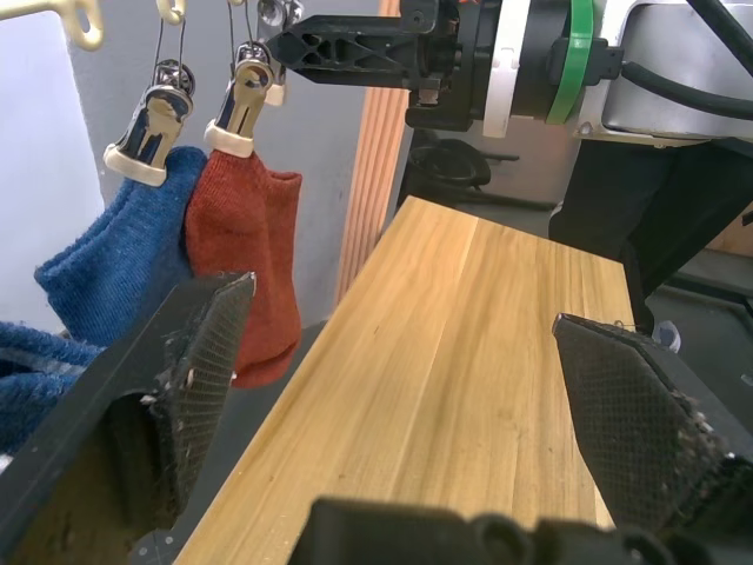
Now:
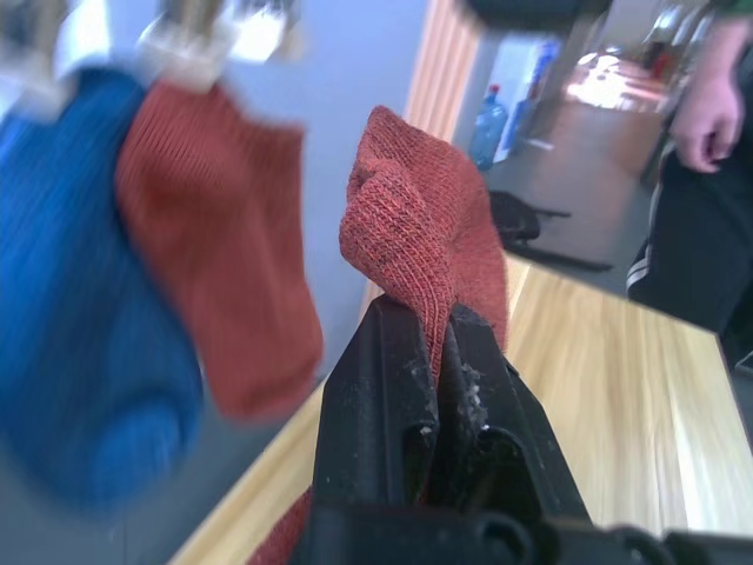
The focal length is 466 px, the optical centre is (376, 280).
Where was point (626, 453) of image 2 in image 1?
[551, 357]
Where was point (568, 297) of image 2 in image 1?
[509, 244]
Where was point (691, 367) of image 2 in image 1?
[602, 291]
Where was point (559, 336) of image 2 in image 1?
[502, 275]
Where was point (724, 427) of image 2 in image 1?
hidden
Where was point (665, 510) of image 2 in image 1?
hidden
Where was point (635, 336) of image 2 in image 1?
[561, 270]
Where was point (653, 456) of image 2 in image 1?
hidden
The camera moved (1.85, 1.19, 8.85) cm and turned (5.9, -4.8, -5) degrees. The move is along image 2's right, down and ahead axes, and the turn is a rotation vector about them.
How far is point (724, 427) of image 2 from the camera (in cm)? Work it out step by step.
In image 1: hidden, so can't triangulate
Depth by eye: about 32.5 cm
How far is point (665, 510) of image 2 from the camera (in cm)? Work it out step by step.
In image 1: hidden, so can't triangulate
Depth by eye: about 26.1 cm
